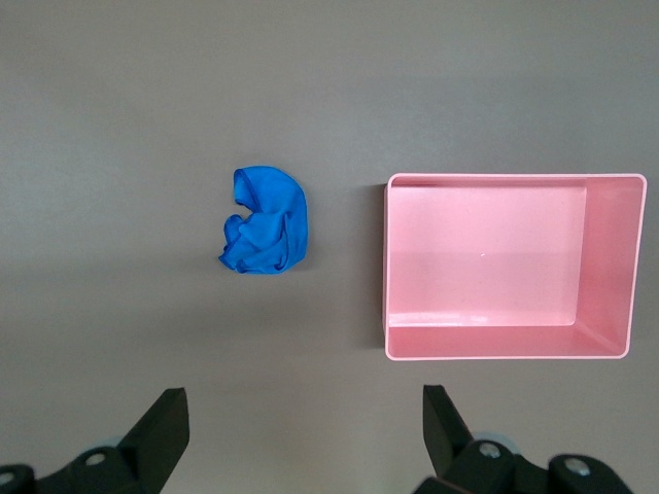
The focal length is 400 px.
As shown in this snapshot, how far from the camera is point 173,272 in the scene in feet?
2.00

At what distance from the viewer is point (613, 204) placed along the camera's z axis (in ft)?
1.78

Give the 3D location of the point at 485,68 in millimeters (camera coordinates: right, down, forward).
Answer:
(218, -256, 563)

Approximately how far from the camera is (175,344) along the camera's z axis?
0.63 meters

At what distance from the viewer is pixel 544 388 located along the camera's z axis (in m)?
0.64

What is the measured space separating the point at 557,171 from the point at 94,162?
685 mm

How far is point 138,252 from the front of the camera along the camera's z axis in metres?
0.61

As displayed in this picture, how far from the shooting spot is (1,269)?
60.9 cm

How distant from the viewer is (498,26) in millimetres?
554

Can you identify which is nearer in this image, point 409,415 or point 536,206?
point 536,206

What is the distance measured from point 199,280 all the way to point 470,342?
414 millimetres

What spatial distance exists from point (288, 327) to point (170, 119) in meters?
0.36

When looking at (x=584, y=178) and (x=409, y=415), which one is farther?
(x=409, y=415)

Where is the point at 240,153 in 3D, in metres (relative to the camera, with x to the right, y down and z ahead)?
(-0.134, -0.139, 0.584)

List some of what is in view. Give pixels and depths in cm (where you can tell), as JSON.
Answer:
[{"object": "empty pink bin", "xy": [505, 182]}, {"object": "crumpled deep-blue wad", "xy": [266, 235], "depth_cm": 56.4}]

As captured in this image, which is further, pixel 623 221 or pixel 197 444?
pixel 197 444

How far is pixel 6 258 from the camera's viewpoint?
23.89 inches

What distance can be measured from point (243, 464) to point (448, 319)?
16.33 inches
